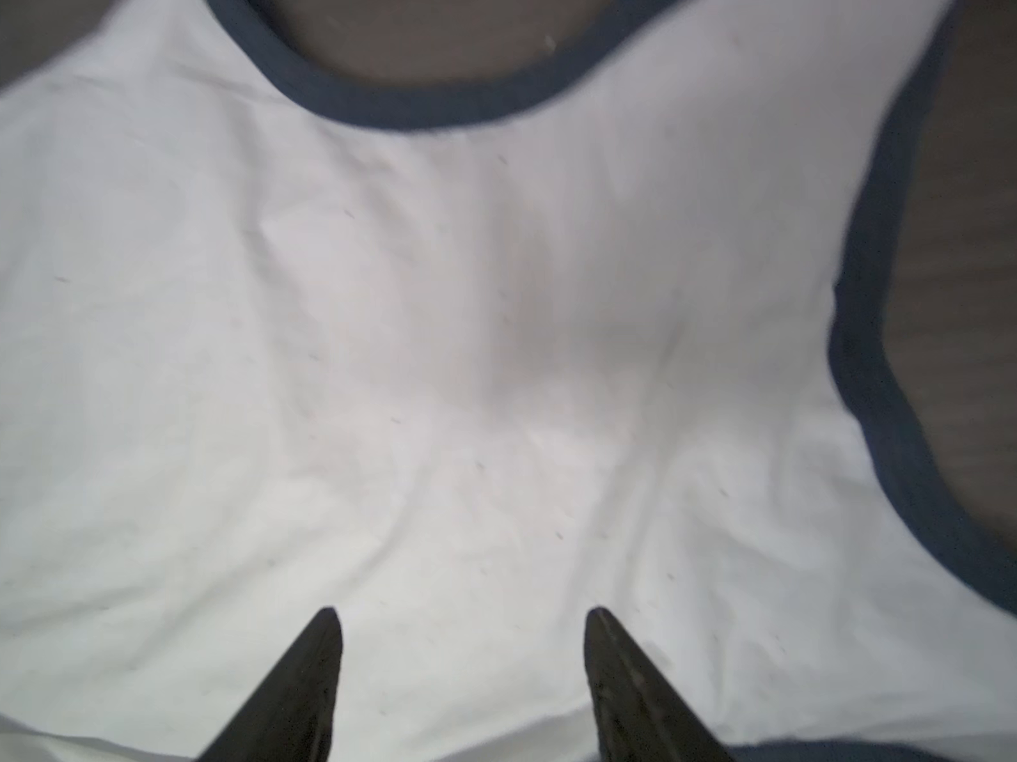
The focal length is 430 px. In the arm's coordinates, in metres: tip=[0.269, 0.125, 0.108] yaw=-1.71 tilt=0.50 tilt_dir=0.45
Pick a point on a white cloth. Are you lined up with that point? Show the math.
White cloth: pixel (281, 360)
Going straight down, the gripper lands at: (531, 491)
Offset right in the picture ≈ -0.120 m
Offset up in the picture ≈ 0.053 m
Picture right, in the arm's axes = (cos(yaw), sin(yaw)) = (cos(-1.71), sin(-1.71)) = (-0.139, -0.990)
Picture up, in the arm's axes = (-sin(yaw), cos(yaw)) = (0.990, -0.139)
Move = offset right × picture right + offset up × picture up = -0.120 × (-0.139, -0.990) + 0.053 × (0.990, -0.139) = (0.069, 0.111) m
Target = tip + move = (0.269, 0.125) + (0.069, 0.111) = (0.338, 0.236) m
Distance to move = √(0.069² + 0.111²) = 0.131 m
Lined up (within 0.02 m)? 0.131 ≥ 0.02, so no
